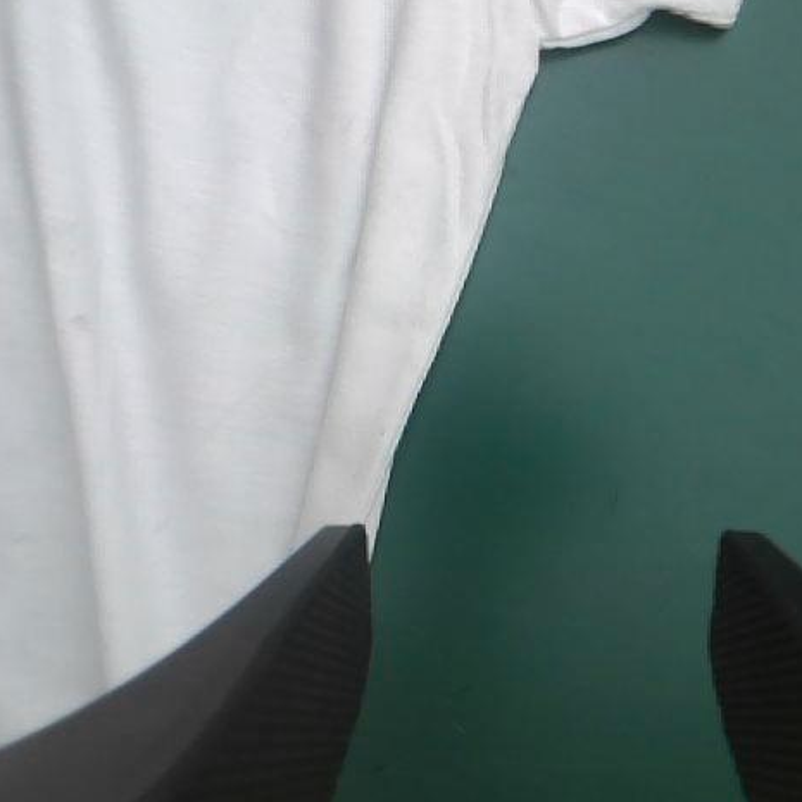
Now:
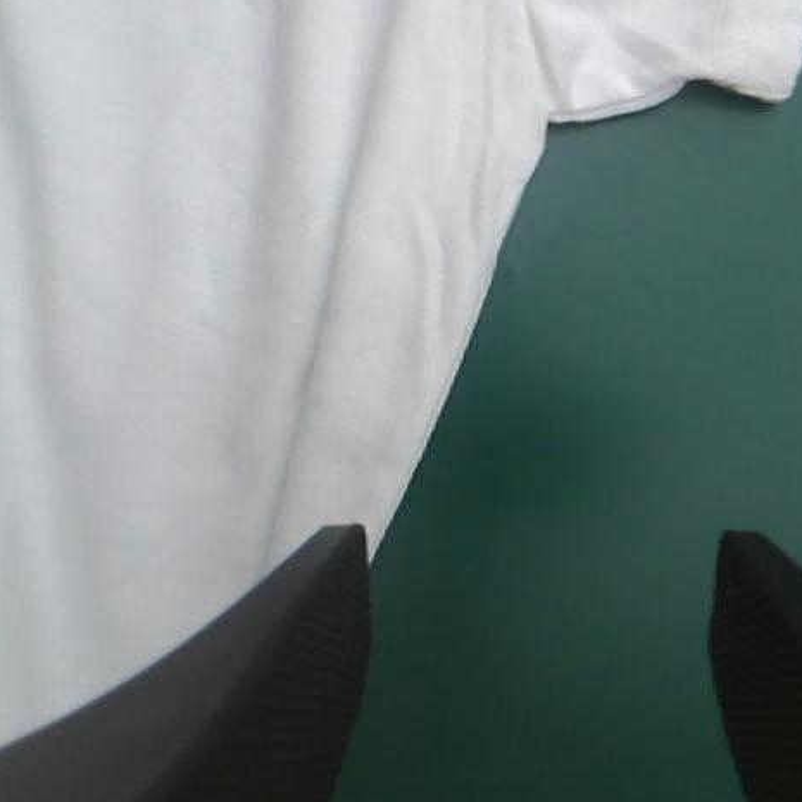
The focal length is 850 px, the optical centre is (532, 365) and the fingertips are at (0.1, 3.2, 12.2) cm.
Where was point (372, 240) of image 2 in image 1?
[402, 144]
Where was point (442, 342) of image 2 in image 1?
[460, 228]
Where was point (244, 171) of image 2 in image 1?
[296, 99]
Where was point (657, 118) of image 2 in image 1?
[629, 44]
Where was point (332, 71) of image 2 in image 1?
[366, 13]
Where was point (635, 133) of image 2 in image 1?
[610, 60]
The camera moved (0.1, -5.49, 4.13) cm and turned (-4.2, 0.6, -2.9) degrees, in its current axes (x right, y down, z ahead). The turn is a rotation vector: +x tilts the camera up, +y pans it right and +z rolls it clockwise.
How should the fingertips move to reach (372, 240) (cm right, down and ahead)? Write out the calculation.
Same point in image 1: (402, 144)
Lens distortion: small
Without the rotation = (402, 144) rotated by (4.2, -0.6, 2.9) degrees = (403, 69)
Parallax in y = 69 - 240 = -171 px
Pixels from centre = 69 - 365 = -296 px
Depth = (focal length · move down - pixels from centre · move ahead) / parallax = (850 · (-5.49) - (-296) · 4.13) / (-171) = (-4666.5 - (-1222.48)) / (-171) = -3444.02 / (-171) = 20.1 cm
Right of the camera = (x - centre x) · depth / focal length = (372 - 532) · 20.1 / 850 = -3.8 cm
Down from the camera = (y - centre y) · depth / focal length = (240 - 365) · 20.1 / 850 = -3.0 cm
Offset = (right, down, depth) - fingertips = (-3.8, -3.0, 20.1) - (0.1, 3.2, 12.2) = (-3.9, -6.2, 7.9) cm
Between the fingers? no
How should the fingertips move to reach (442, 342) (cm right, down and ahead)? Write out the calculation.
Same point in image 1: (460, 228)
Lens distortion: small
Without the rotation = (460, 228) rotated by (4.2, -0.6, 2.9) degrees = (459, 159)
Parallax in y = 159 - 342 = -183 px
Pixels from centre = 159 - 365 = -206 px
Depth = (focal length · move down - pixels from centre · move ahead) / parallax = (850 · (-5.49) - (-206) · 4.13) / (-183) = (-4666.5 - (-850.78)) / (-183) = -3815.72 / (-183) = 20.9 cm
Right of the camera = (x - centre x) · depth / focal length = (442 - 532) · 20.9 / 850 = -2.2 cm
Down from the camera = (y - centre y) · depth / focal length = (342 - 365) · 20.9 / 850 = -0.6 cm
Offset = (right, down, depth) - fingertips = (-2.2, -0.6, 20.9) - (0.1, 3.2, 12.2) = (-2.3, -3.8, 8.7) cm
Between the fingers? no
